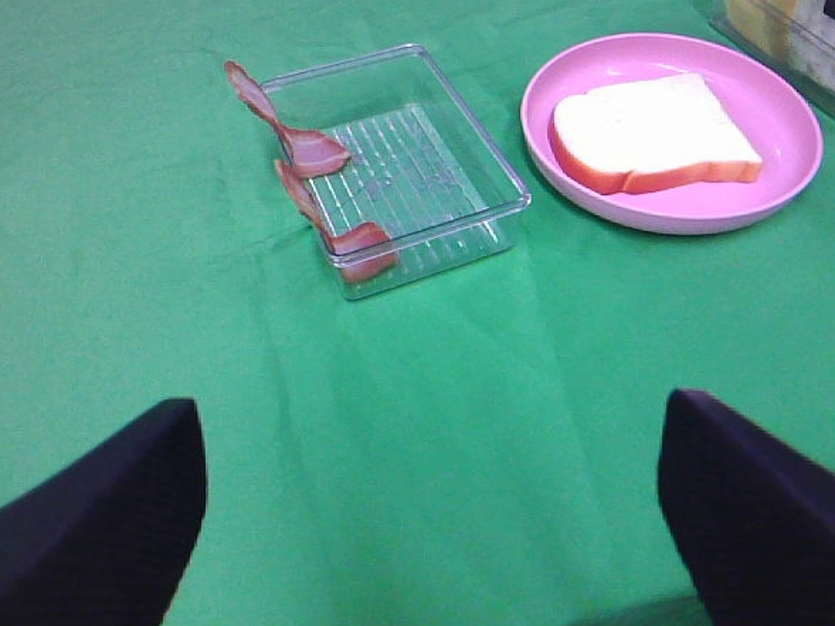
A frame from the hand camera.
**Question:** How far left/right must the TCP travel to sit in line with the bacon tray at 448,163?
a. left: 0.020 meters b. right: 0.020 meters
**Answer:** b

**Question:** Report fingertip-to-plate at 773,193 range.
a. 0.442 meters b. 0.233 meters c. 1.594 meters d. 0.839 meters
**Answer:** a

**Question:** The bacon tray at 448,163: how far in front of the fingers, along the direction the hand points?
a. 0.255 meters b. 0.415 meters
**Answer:** b

